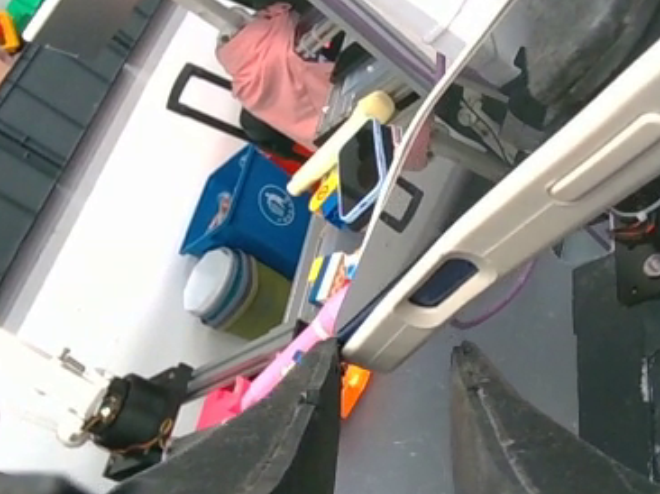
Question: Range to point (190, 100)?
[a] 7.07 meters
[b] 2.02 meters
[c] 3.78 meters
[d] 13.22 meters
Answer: [b]

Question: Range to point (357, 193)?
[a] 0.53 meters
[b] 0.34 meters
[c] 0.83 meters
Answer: [c]

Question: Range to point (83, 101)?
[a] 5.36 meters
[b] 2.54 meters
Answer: [b]

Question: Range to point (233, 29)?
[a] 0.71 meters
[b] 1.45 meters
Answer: [b]

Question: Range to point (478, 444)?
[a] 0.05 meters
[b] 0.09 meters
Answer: [b]

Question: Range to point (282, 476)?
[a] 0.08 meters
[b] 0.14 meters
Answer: [a]

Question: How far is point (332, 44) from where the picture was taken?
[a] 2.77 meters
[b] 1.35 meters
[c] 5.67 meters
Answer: [b]

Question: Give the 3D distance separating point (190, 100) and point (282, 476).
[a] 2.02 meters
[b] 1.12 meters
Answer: [a]

